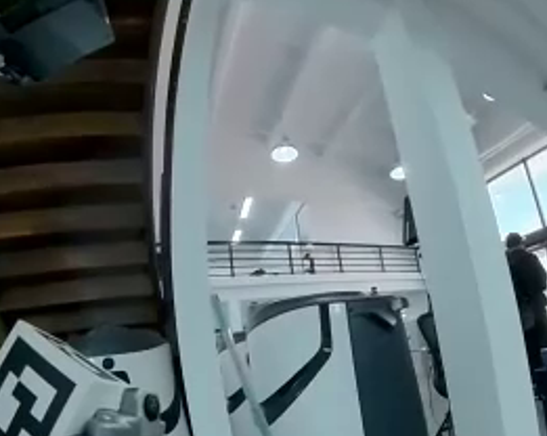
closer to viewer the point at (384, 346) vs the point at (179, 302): The point at (179, 302).
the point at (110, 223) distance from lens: 2.03 meters.
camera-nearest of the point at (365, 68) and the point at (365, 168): The point at (365, 68).
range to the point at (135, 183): 1.94 meters.
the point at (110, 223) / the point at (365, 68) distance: 4.18 meters.
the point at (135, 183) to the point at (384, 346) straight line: 1.62 meters.
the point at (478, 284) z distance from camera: 0.83 meters.
